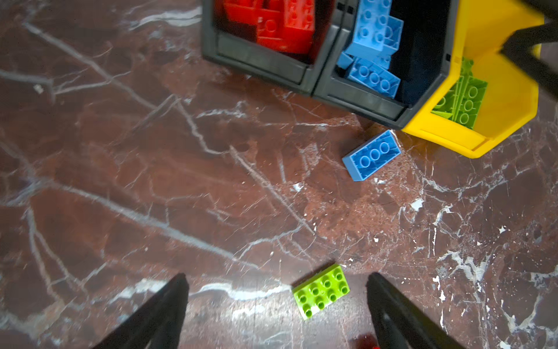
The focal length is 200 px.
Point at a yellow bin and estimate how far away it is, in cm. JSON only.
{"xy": [489, 19], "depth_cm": 25.4}
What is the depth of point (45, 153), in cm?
19.0
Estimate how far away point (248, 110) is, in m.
0.23
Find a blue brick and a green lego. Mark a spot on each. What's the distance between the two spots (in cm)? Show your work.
Blue brick: at (367, 159), depth ≈ 23.6 cm
Green lego: at (326, 287), depth ≈ 22.3 cm
Offset in the image plane ≈ 14.7 cm
Depth offset = 23.6 - 22.3 = 1.3 cm
Distance = √(offset in the image plane² + depth offset²) = √(14.7² + 1.3²) = 14.8 cm
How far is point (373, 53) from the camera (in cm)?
20.1
